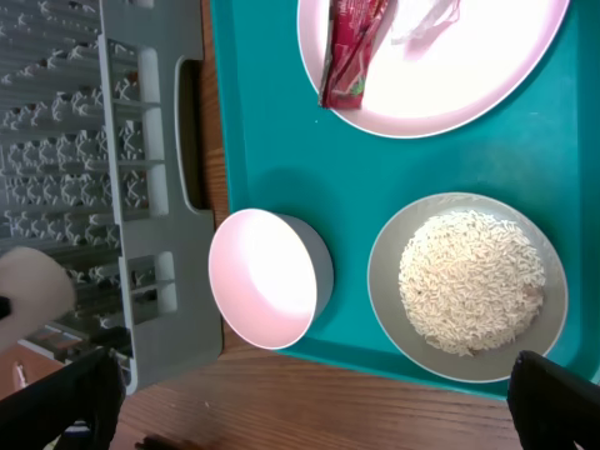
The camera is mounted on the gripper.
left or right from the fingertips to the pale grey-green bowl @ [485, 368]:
right
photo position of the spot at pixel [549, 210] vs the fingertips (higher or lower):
higher
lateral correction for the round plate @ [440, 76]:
right: 86 millimeters
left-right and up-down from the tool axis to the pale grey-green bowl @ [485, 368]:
right: 111 millimeters / down: 124 millimeters
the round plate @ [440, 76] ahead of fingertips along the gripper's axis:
224 millimeters
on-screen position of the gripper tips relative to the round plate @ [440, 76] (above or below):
below
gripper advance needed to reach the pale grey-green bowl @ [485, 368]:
129 millimeters
